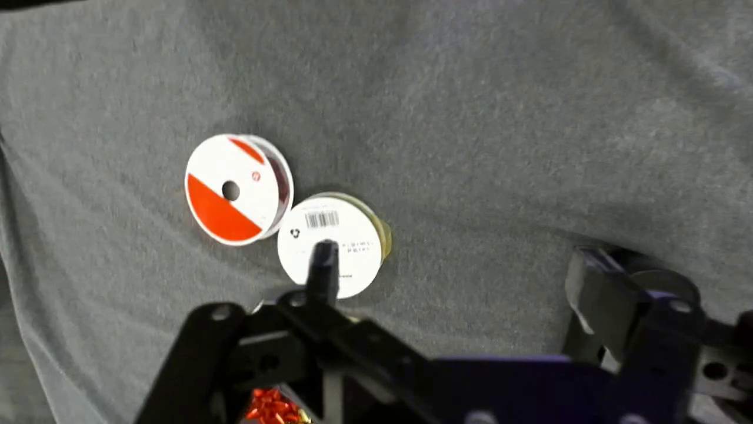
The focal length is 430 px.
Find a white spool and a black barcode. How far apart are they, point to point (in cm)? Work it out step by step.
White spool: at (355, 254), depth ≈ 39.7 cm
Black barcode: at (321, 219), depth ≈ 39.3 cm
Offset across the image ≈ 4.5 cm
Depth offset = 39.7 - 39.3 = 0.4 cm
Distance = sqrt(offset across the image^2 + depth offset^2) = sqrt(4.5^2 + 0.4^2) = 4.5 cm
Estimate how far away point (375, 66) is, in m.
0.37
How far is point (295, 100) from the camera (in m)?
0.39
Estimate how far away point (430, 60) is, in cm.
35.8
